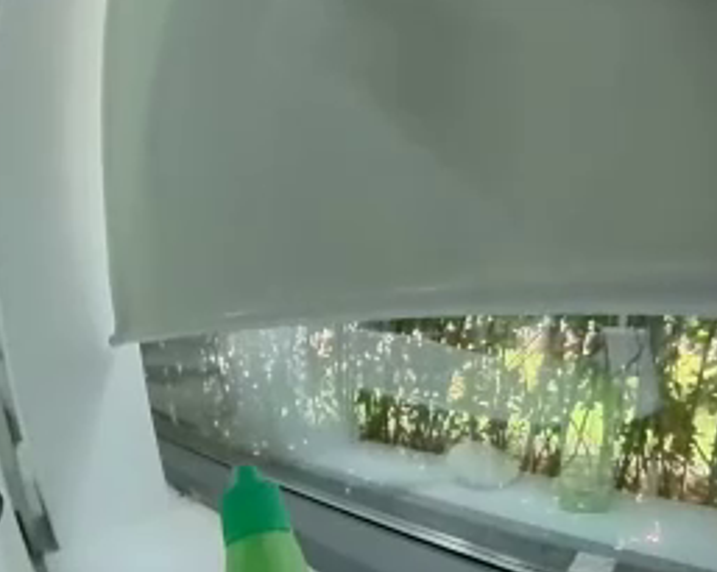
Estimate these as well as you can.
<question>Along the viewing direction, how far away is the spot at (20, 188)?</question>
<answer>About 56.1cm.</answer>
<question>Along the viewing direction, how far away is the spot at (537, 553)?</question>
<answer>About 35.8cm.</answer>
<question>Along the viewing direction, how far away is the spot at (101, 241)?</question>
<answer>About 62.5cm.</answer>
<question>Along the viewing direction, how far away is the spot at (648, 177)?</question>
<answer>About 15.4cm.</answer>
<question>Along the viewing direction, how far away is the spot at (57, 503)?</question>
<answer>About 51.8cm.</answer>
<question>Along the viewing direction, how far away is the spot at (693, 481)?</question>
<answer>About 29.5cm.</answer>
